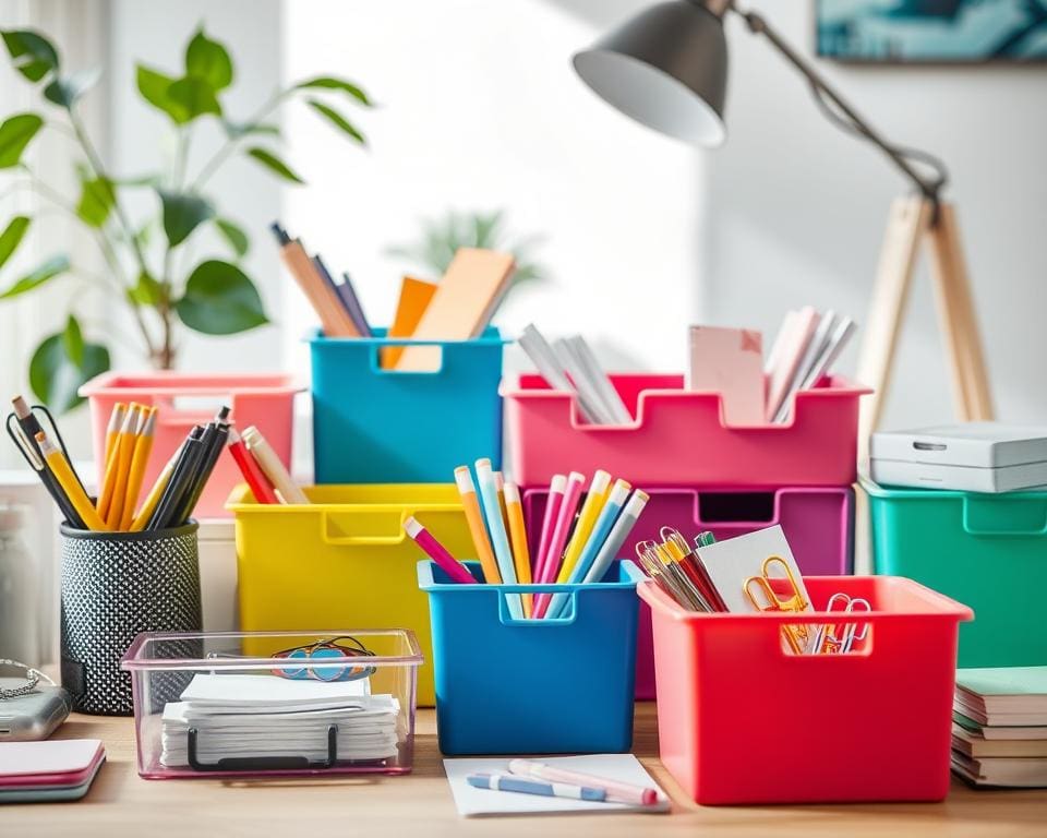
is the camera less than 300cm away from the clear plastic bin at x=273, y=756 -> Yes.
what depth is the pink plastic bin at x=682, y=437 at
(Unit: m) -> 1.443m from the camera.
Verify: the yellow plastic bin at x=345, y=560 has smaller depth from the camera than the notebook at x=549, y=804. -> No.
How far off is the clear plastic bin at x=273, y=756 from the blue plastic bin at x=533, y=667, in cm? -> About 18.0cm apart.
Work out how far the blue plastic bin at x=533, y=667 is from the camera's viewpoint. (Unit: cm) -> The camera is 132.4cm from the blue plastic bin at x=533, y=667.
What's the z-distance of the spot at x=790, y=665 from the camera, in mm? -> Around 1234mm.
